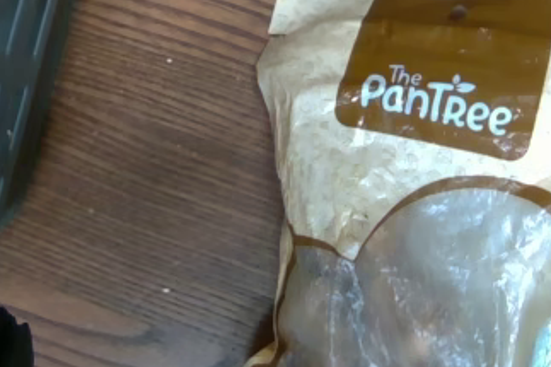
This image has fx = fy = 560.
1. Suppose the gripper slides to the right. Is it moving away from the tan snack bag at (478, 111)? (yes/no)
no
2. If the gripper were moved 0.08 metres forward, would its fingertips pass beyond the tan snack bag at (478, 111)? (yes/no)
no
